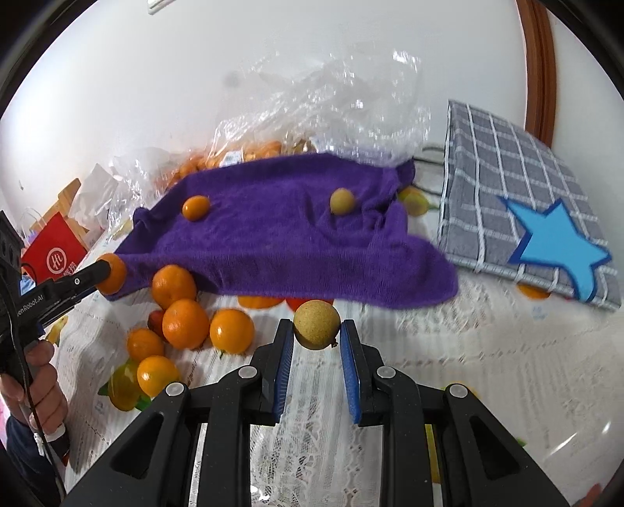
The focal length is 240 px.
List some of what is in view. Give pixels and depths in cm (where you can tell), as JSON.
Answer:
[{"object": "blue star", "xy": [556, 241]}, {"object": "towel", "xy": [281, 234], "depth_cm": 24.3}, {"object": "round tan fruit", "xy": [316, 326], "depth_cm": 11.4}]

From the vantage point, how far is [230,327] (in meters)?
0.15

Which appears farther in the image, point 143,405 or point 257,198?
point 257,198

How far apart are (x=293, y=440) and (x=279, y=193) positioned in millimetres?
278

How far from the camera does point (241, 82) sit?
0.38m

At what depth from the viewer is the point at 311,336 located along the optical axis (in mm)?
114

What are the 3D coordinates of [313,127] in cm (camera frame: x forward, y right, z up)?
(33.7, -0.5, 22.0)

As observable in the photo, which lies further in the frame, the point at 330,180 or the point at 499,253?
the point at 330,180

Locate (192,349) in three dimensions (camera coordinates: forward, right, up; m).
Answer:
(0.167, -0.100, -0.067)

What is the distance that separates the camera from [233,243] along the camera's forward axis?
0.807ft

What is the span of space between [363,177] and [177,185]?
0.30 metres

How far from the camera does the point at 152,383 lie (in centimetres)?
12.2

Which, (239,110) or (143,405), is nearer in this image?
(143,405)

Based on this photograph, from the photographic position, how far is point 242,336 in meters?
0.15

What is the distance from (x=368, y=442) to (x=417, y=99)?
34.9 cm

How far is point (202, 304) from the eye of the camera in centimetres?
20.0

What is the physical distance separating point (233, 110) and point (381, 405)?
1.692ft

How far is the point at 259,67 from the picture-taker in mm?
277
